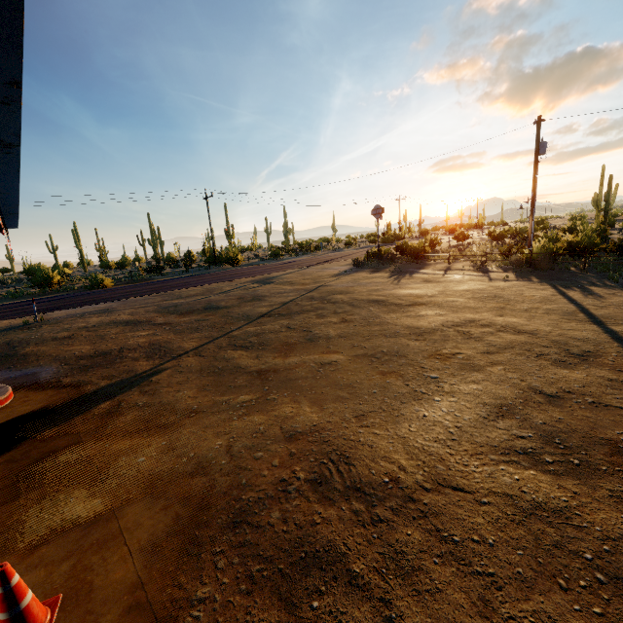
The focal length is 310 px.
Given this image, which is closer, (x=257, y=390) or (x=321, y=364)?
(x=257, y=390)

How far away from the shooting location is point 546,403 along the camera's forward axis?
206 inches

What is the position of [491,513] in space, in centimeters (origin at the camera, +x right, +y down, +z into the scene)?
(193, 217, 335)

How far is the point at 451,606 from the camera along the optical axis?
253 cm

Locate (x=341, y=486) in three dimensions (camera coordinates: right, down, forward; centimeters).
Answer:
(37, 217, 387)

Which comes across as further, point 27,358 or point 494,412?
point 27,358

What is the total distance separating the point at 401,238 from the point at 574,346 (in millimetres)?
52457

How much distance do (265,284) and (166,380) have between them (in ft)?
41.8

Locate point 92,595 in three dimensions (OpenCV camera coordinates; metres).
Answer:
(-2.01, 2.61, 2.87)

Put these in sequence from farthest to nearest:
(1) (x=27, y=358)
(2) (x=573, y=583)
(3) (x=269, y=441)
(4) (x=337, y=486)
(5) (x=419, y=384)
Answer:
1. (1) (x=27, y=358)
2. (5) (x=419, y=384)
3. (3) (x=269, y=441)
4. (4) (x=337, y=486)
5. (2) (x=573, y=583)

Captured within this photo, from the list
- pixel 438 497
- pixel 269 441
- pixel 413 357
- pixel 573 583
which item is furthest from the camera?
pixel 413 357

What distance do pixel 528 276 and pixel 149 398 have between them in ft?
57.9

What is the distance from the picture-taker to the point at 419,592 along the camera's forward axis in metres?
2.66

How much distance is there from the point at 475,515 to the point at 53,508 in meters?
5.13

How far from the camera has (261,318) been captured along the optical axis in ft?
40.1

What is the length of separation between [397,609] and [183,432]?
4037 millimetres

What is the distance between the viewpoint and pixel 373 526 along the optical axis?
332 centimetres

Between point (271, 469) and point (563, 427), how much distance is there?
4.30 meters

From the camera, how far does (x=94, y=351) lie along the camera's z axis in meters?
9.89

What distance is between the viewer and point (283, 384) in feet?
22.3

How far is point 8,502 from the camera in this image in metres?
4.07

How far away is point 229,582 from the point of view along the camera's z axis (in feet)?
9.53

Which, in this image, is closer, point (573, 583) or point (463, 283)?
point (573, 583)
